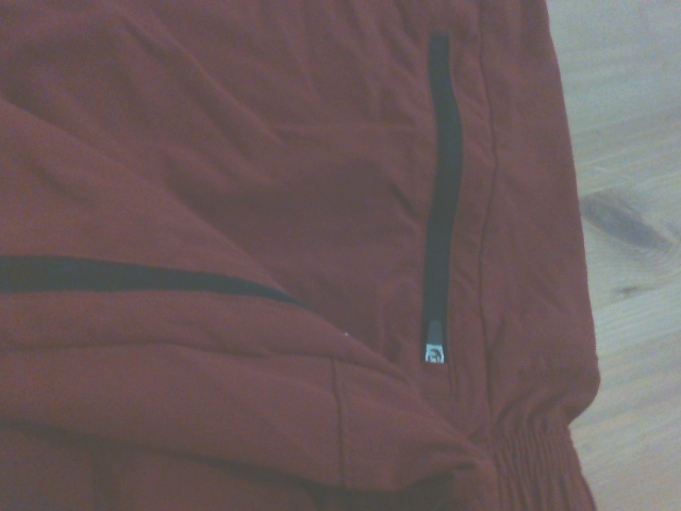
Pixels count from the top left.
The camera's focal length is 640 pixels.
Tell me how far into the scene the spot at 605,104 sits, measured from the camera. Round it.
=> 12 inches
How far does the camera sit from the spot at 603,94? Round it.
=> 12 inches
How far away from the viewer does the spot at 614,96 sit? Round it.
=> 12 inches
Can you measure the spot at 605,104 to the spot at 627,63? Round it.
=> 1 inch
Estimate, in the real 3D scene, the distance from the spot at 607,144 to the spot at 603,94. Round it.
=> 1 inch
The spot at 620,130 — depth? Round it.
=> 12 inches
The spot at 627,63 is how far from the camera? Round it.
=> 12 inches
